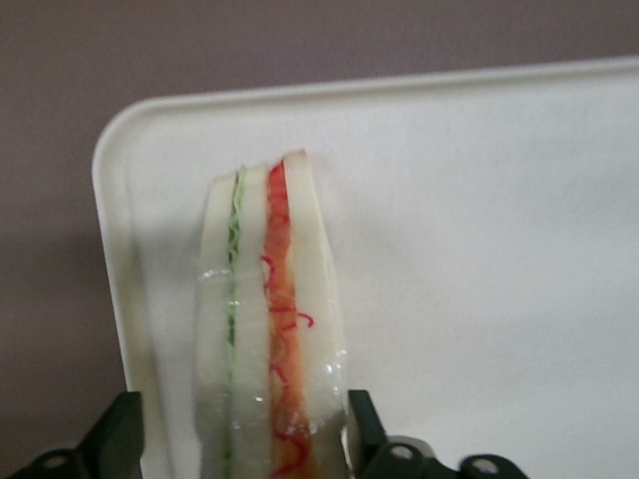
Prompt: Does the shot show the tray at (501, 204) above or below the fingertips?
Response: Above

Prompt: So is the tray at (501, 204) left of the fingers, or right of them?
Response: Right

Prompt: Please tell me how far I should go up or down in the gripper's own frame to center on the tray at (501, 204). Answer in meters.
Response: Up: 0.065 meters

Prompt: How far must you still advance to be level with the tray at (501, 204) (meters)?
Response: 0.071 meters

